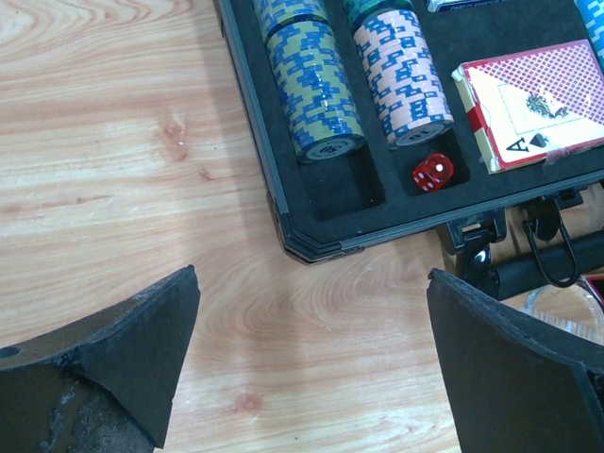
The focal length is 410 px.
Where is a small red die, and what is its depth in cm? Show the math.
Position in the image: (433, 174)
Edge pixels: (419, 186), (447, 158)
Size in pixels = sqrt((447 - 419)^2 + (186 - 158)^2) = 40 px
Actual size ≈ 2.2 cm
Distance = focal length * actual size / size in pixels = 410 * 2.2 / 40 = 22.6 cm
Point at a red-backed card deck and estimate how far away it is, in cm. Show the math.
Position in the image: (535, 94)
Edge pixels: (526, 52), (552, 155)
Size in pixels = sqrt((552 - 526)^2 + (155 - 52)^2) = 106 px
Actual size ≈ 6.4 cm
Distance = focal length * actual size / size in pixels = 410 * 6.4 / 106 = 24.8 cm
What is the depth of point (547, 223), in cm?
25.7
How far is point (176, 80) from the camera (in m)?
0.271
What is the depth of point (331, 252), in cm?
21.0
